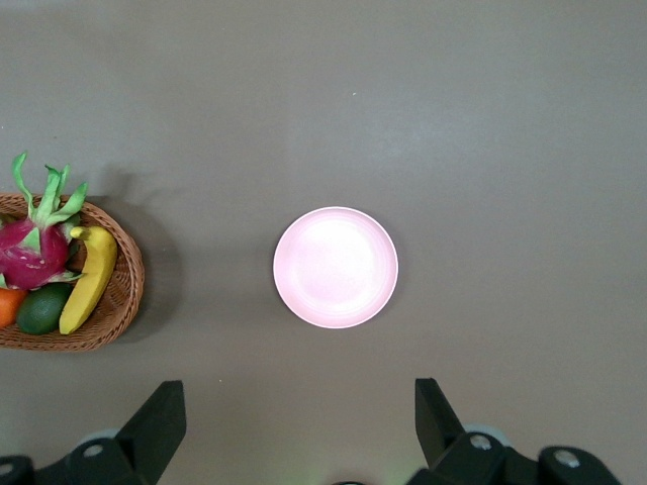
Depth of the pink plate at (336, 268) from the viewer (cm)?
63.0 cm

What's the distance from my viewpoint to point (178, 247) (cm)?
64.5 cm

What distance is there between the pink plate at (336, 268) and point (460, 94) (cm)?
32.9 cm

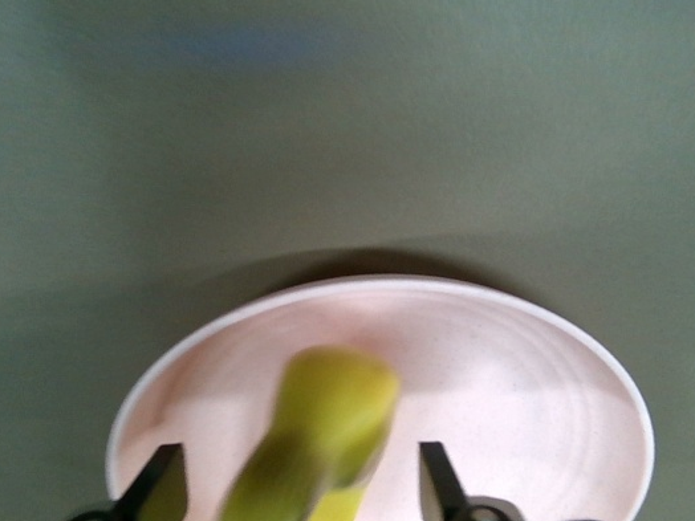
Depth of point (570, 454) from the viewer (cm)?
18.5 cm

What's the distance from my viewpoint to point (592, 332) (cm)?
17.8 cm

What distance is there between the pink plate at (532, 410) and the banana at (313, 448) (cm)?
8.2 cm

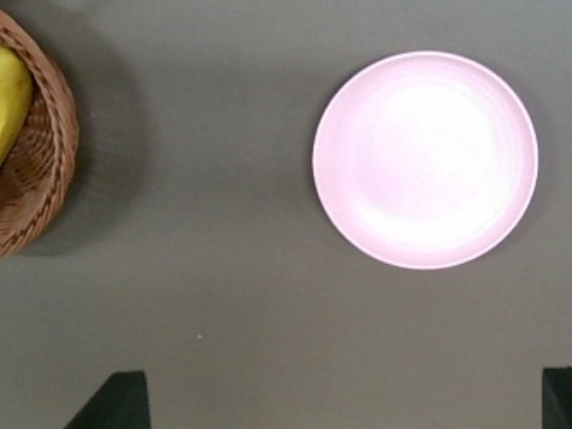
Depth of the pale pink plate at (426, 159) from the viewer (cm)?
58.1 cm

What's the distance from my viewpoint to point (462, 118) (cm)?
56.2 cm

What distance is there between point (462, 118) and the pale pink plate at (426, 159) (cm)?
4.9 cm

